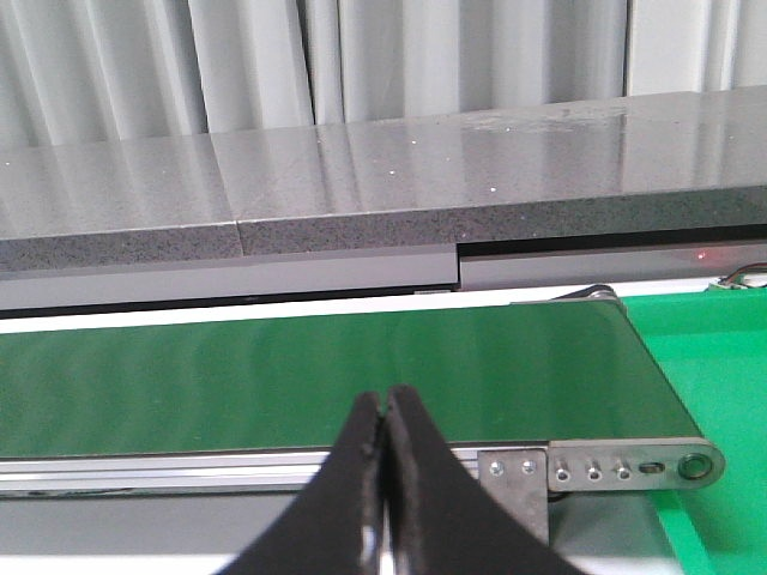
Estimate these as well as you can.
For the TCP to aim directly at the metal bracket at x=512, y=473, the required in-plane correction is 6.2 cm right and 12.7 cm down.
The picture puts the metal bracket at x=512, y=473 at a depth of 29.7 cm.
